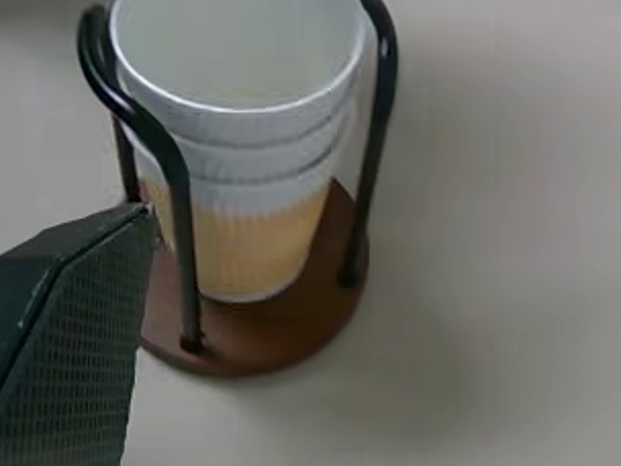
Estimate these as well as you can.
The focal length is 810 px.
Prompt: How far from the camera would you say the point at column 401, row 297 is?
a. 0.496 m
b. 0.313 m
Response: b.

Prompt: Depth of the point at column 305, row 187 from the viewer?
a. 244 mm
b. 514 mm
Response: a.

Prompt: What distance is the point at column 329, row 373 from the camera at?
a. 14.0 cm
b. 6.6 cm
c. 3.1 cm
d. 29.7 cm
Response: d.

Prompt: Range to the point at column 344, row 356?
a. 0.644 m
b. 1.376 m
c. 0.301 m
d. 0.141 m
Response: c.

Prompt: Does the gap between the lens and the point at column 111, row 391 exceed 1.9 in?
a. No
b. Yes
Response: b.

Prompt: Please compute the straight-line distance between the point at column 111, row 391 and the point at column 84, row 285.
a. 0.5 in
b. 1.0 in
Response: a.

